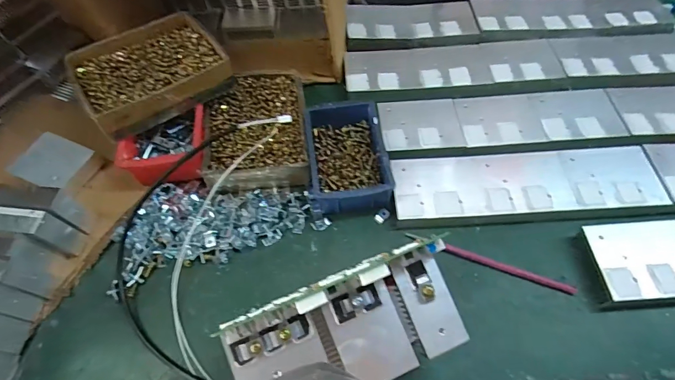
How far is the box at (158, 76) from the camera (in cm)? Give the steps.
Opposite edges: (81, 102), (220, 44)
True size ≈ 19.5 cm
Size in pixels = √((220 − 81)² + (102 − 44)²) = 151 px
Focal length ≈ 390 px
Distance = focal length × true size / size in pixels = 390 × 19.5 / 151 = 50.4 cm
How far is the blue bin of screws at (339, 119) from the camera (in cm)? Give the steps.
Opposite edges: (349, 101), (349, 212)
True size ≈ 14.1 cm
Size in pixels = 212 − 101 = 111 px
Distance = focal length × true size / size in pixels = 390 × 14.1 / 111 = 49.5 cm
